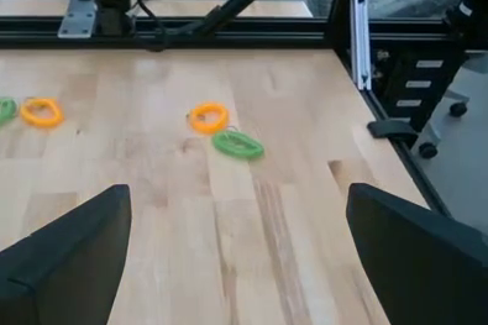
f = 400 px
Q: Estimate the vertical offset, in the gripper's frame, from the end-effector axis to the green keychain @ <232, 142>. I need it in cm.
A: Down 12.3 centimeters.
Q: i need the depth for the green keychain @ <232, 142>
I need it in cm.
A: Approximately 47.5 centimeters.
